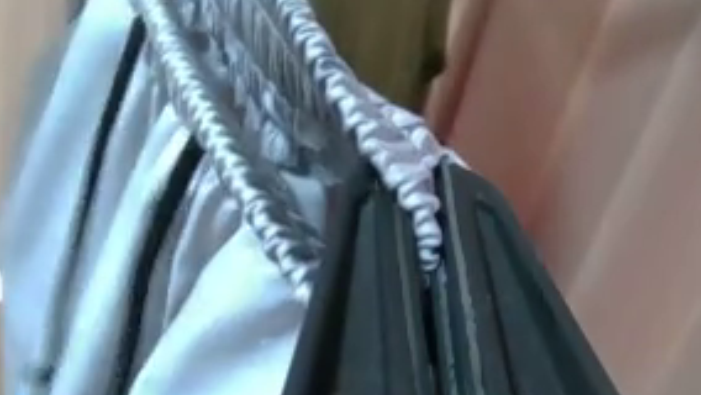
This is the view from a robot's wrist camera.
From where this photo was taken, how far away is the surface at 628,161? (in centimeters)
75.1

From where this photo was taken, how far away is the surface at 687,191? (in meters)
0.727

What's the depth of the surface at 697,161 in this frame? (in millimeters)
717

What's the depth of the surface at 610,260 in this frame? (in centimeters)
78.6

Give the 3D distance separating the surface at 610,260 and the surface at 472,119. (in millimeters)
196

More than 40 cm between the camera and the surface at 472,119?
Yes

